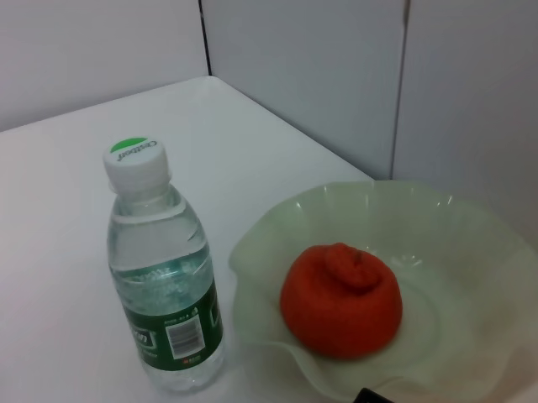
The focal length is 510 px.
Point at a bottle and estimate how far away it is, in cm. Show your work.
Pixel: (160, 258)
Endpoints: (114, 279), (209, 248)
Span in the image = √((209 − 114)² + (279 − 248)²) = 100 px
Real span ≈ 5.8 cm
Depth = focal length × real span / span in the image = 510 × 5.8 / 100 = 29.6 cm
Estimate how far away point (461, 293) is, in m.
0.403
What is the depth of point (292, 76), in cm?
63.8
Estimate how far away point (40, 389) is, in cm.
36.5
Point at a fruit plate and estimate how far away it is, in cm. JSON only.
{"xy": [466, 272], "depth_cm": 40.4}
